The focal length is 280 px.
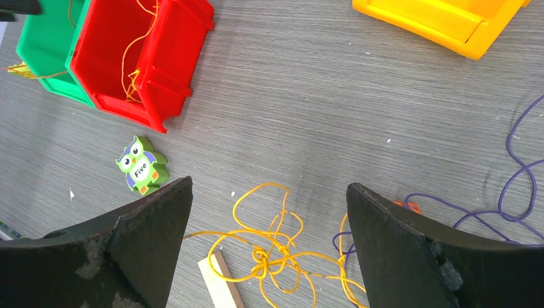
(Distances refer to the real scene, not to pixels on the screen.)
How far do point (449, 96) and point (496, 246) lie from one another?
228 mm

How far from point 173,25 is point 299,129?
0.17 m

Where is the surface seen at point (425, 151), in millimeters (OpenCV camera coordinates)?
(137, -3, 249)

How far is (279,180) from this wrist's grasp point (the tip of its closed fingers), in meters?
0.15

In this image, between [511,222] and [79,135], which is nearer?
[511,222]

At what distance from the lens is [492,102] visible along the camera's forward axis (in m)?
0.23

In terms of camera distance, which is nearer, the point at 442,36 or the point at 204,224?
the point at 442,36

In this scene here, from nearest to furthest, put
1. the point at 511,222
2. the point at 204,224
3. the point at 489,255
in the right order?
the point at 489,255 < the point at 511,222 < the point at 204,224

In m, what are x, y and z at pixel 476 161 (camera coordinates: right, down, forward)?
(0.173, 0.005, 0.234)

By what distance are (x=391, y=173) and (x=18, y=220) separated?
576 millimetres

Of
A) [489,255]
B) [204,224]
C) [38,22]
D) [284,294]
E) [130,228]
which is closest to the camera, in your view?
[489,255]

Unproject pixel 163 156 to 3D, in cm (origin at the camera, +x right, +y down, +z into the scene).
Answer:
(-14.2, 0.2, 35.7)

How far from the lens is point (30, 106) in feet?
1.57

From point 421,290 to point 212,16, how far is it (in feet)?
1.21

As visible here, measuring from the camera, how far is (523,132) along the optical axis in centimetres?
22.4

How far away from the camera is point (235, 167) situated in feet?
1.04

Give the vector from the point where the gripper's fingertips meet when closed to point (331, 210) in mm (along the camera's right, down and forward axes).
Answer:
(60, 38, 125)

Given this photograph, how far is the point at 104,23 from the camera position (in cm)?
33.1

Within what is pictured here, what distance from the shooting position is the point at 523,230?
0.22 m

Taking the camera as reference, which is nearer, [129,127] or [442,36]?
[442,36]

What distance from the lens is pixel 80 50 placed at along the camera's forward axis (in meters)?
0.32

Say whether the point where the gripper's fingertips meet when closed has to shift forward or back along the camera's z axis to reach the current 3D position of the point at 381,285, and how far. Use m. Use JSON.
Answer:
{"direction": "back", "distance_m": 0.048}

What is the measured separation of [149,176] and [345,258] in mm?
245

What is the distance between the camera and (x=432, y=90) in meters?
0.25

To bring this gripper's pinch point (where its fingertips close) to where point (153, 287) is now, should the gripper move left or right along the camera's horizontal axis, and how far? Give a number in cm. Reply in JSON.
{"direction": "left", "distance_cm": 4.2}

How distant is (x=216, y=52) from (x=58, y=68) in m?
0.25

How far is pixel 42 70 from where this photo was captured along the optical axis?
1.275ft
